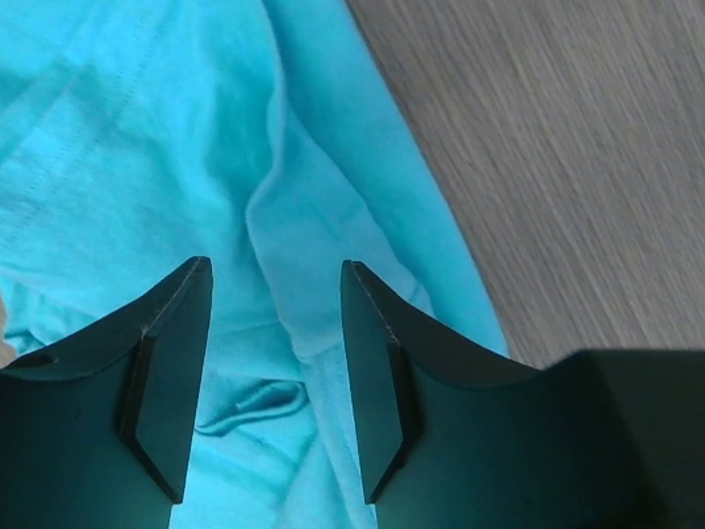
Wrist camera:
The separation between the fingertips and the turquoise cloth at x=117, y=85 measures 9 centimetres.
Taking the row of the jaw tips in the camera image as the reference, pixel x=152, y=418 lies below it.
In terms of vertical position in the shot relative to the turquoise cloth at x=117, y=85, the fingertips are further down.
